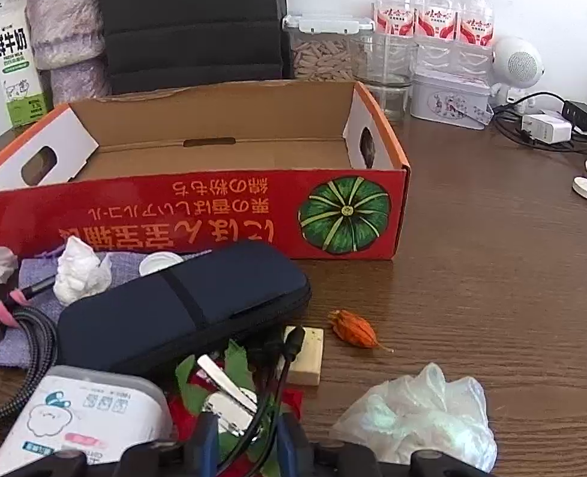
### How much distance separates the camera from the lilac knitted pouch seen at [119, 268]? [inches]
10.8 inches

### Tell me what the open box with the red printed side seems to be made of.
It seems to be made of cardboard.

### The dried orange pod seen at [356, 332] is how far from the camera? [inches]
9.4 inches

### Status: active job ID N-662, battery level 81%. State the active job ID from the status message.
The active job ID is N-662.

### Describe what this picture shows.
A cluttered brown table holds an open cardboard box with red printed sides, a dark zip case, a crumpled plastic bag, cables and various containers, with bottles and a white round device at the back.

